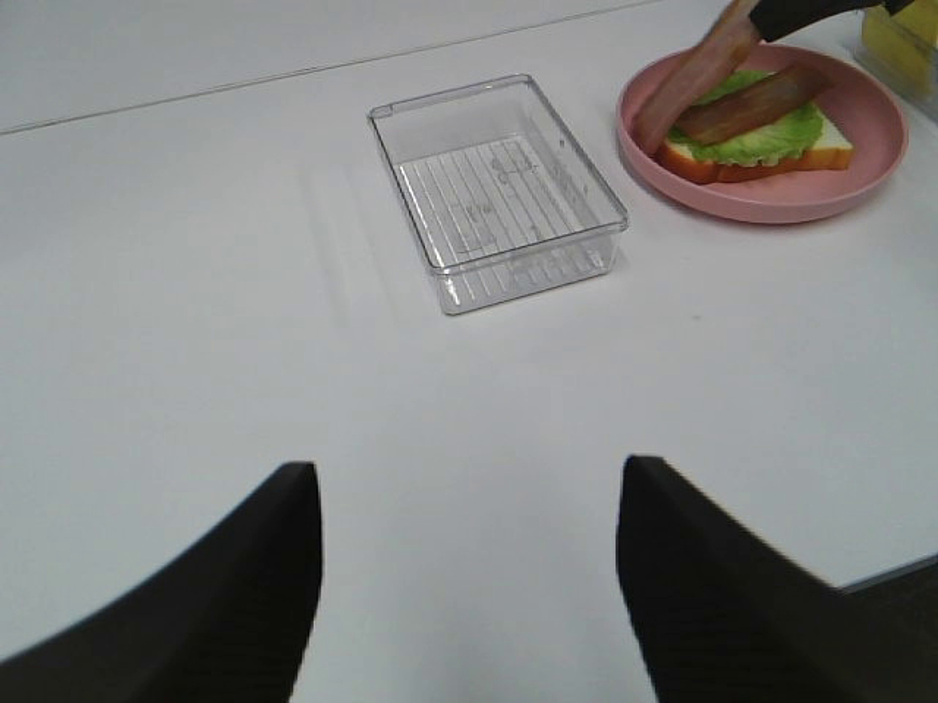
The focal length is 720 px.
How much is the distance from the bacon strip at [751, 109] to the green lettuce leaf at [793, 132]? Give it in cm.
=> It comes to 3.6 centimeters.
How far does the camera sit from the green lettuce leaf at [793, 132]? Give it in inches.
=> I'd say 21.2 inches.
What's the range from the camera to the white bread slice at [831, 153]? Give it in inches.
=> It's roughly 21.1 inches from the lens.
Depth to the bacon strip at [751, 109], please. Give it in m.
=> I'd say 0.550 meters.
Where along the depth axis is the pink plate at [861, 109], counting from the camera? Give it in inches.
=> Its depth is about 22.4 inches.
